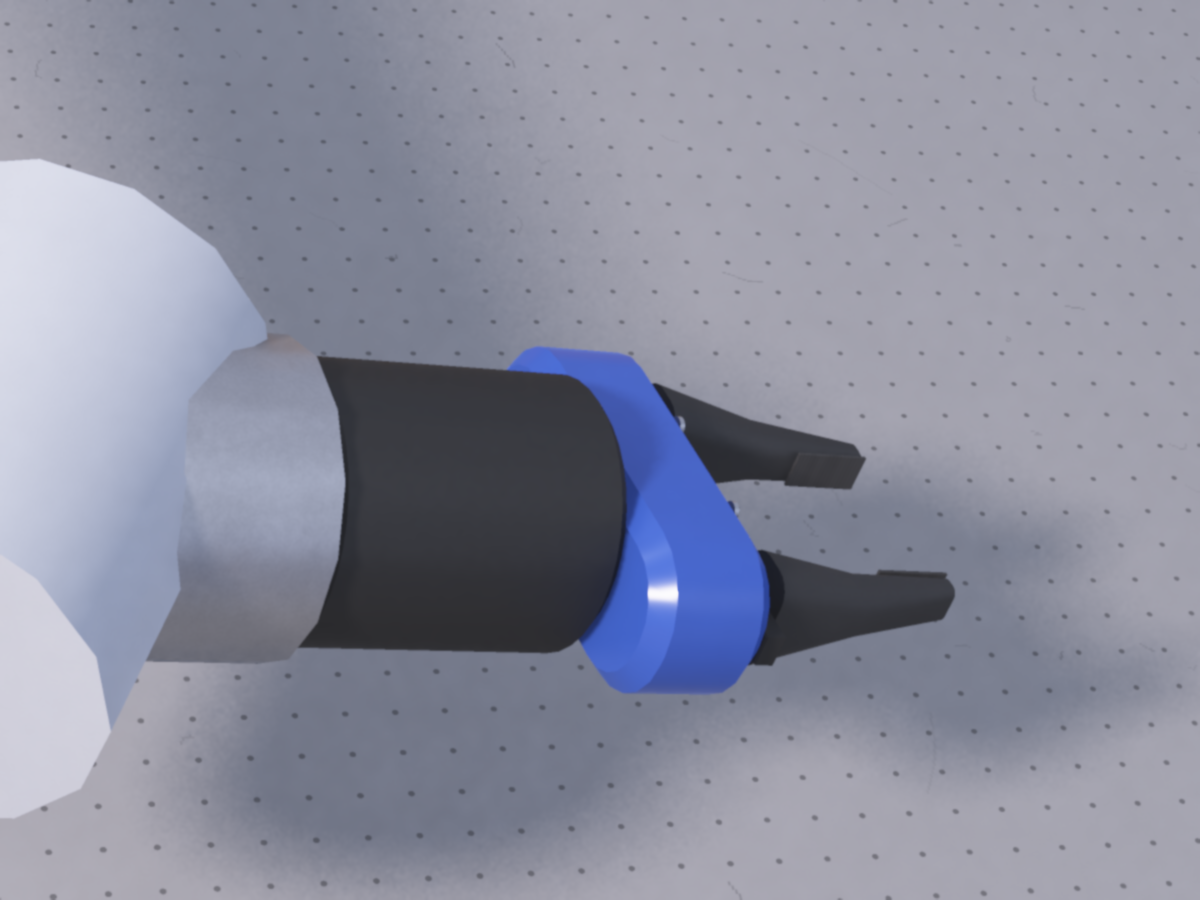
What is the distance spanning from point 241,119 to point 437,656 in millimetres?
239

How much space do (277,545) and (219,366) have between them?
42 mm

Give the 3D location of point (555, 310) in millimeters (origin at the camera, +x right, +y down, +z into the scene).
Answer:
(-15, -46, 1018)

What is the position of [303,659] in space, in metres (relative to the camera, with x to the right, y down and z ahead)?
(-0.085, 0.060, 0.894)

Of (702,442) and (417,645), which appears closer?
(417,645)

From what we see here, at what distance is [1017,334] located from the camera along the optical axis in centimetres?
105.6

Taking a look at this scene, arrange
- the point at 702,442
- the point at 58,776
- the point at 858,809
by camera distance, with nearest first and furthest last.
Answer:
the point at 58,776 → the point at 702,442 → the point at 858,809

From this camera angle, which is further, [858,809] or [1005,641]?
[1005,641]

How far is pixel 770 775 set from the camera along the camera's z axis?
2.948ft

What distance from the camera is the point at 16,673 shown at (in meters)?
0.641

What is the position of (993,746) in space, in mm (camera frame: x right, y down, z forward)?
(117, 88, 923)

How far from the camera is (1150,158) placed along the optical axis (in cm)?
113.9

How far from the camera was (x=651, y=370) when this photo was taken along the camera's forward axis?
100.7 cm

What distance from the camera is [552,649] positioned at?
0.749m

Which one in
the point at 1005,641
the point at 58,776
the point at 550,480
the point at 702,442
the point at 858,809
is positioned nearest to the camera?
the point at 58,776

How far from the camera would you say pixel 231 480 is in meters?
0.676

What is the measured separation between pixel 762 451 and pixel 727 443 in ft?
0.039

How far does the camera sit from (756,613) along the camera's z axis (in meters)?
0.733

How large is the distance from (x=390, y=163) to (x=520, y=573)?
0.359 metres

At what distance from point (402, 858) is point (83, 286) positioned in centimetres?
24.2

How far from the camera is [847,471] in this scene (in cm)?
82.6

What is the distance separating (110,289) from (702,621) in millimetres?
159
